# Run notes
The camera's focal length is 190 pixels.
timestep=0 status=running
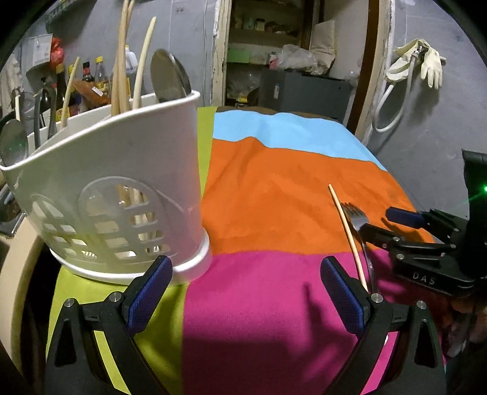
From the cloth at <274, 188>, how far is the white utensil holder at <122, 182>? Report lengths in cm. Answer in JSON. {"answer_cm": 17.8}
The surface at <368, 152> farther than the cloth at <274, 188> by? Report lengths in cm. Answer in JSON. {"answer_cm": 11.6}
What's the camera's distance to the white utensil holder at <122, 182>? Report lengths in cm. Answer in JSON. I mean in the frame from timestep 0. {"answer_cm": 6.8}
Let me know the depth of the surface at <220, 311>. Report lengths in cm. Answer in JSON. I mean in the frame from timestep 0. {"answer_cm": 11.9}
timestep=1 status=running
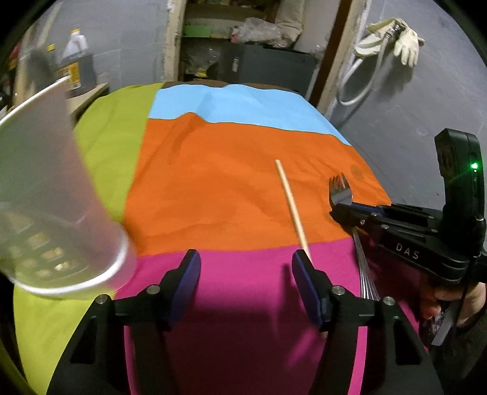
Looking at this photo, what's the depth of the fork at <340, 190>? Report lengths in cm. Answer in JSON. {"answer_cm": 19.2}
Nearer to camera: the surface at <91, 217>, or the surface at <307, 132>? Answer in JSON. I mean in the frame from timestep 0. {"answer": "surface at <91, 217>"}
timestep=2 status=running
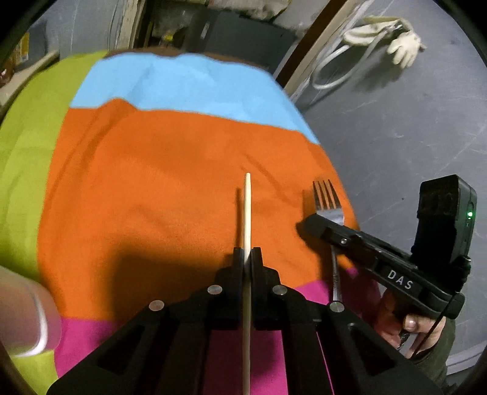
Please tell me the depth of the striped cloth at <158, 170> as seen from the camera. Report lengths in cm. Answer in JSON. {"answer_cm": 14.3}
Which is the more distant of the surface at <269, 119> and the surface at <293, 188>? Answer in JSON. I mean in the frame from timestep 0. {"answer": "surface at <269, 119>"}
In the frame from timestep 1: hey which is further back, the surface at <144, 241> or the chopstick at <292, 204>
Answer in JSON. {"answer": "chopstick at <292, 204>"}
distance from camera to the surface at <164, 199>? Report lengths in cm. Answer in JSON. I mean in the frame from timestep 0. {"answer_cm": 8.6}
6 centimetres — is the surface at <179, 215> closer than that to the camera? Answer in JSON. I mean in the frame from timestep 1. {"answer": false}
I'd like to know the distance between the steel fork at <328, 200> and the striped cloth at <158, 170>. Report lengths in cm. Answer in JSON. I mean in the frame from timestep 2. {"answer_cm": 16.4}
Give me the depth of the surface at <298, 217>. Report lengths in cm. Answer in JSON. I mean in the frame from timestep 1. {"answer_cm": 16.9}
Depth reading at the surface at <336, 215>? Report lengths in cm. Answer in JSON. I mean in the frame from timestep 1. {"answer_cm": 17.6}
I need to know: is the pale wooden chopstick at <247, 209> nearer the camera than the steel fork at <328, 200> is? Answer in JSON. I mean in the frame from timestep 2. {"answer": true}
